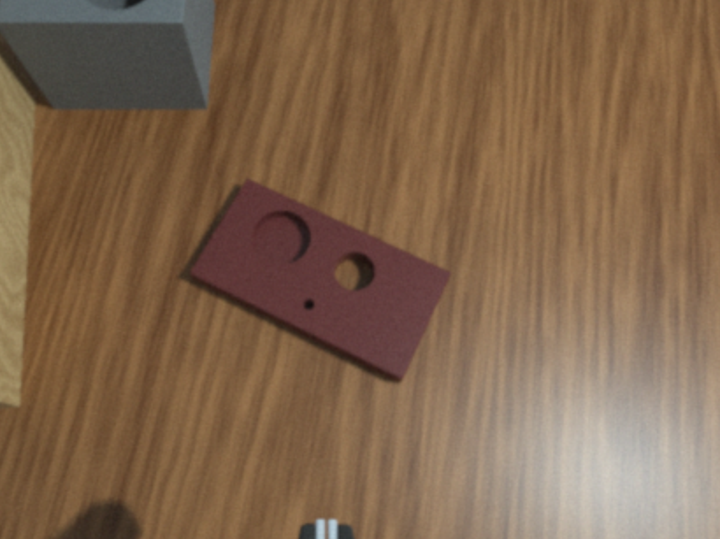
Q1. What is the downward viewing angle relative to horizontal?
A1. 70 deg

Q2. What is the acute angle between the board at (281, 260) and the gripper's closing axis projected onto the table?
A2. 27 deg

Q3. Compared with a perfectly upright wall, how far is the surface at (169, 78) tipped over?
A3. 0 deg

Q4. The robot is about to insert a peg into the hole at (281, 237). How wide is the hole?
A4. 1.0 inches

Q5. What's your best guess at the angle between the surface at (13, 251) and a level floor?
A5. 90 deg

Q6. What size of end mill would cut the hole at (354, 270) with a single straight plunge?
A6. 0.7 inches

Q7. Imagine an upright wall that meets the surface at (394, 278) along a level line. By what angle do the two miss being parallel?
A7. 90 deg

